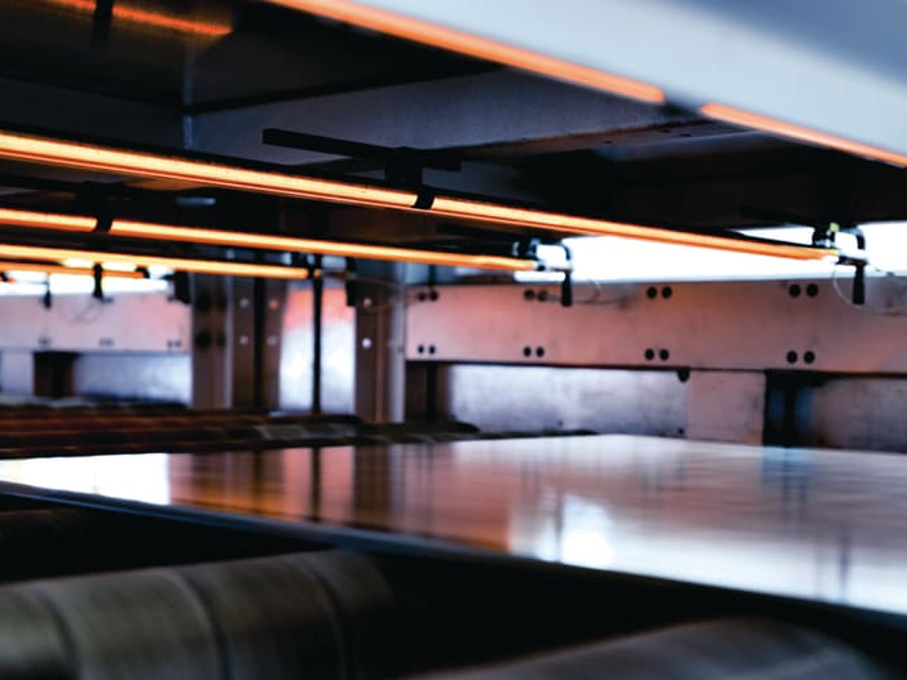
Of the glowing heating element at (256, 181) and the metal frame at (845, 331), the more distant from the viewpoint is the metal frame.
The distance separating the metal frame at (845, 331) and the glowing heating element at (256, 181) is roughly 3.9 feet.
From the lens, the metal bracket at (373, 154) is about 7.4 feet away.
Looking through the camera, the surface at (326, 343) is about 13.5 feet away.
